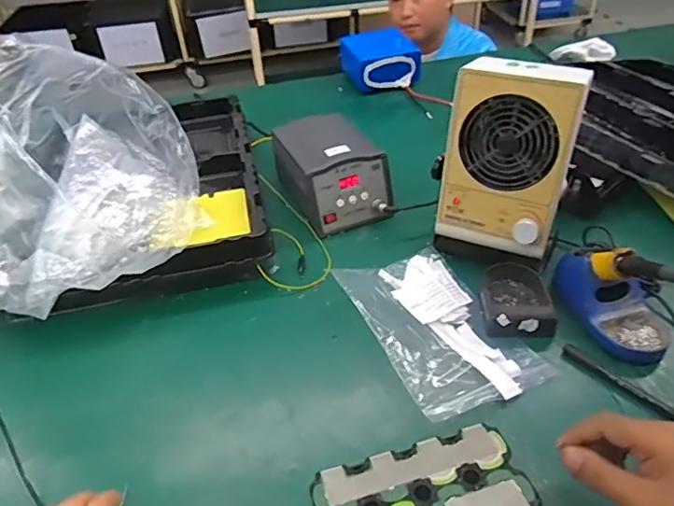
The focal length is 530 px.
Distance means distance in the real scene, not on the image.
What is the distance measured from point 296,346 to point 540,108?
15.16 inches

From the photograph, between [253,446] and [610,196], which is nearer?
[253,446]

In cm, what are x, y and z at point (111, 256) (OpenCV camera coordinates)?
(-26.4, 0.4, 62.5)

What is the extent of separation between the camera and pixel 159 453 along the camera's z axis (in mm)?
535

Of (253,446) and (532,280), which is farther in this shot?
(532,280)

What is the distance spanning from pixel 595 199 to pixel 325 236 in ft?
1.254

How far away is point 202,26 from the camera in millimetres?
2495

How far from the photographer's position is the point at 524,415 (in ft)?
1.751

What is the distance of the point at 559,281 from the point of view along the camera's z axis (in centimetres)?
63.5

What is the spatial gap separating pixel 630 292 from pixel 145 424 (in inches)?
22.23

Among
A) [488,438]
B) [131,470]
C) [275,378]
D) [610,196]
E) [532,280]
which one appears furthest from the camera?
[610,196]

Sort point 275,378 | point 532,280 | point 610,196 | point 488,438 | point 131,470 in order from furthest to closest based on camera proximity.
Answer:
1. point 610,196
2. point 532,280
3. point 275,378
4. point 131,470
5. point 488,438

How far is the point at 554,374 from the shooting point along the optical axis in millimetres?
570

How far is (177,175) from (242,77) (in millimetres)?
2064

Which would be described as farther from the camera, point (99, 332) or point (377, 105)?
point (377, 105)

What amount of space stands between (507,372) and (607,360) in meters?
0.116

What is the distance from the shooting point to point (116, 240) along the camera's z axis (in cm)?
64.2

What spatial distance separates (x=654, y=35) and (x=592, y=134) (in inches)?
30.27

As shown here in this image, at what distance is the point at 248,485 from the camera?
504mm

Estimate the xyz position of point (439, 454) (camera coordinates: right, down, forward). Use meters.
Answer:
(0.069, 0.136, 0.361)

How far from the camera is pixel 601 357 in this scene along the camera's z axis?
1.917 feet

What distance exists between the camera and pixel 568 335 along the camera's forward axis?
61.1cm

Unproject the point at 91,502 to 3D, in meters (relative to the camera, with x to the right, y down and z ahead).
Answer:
(-0.189, 0.193, 0.412)
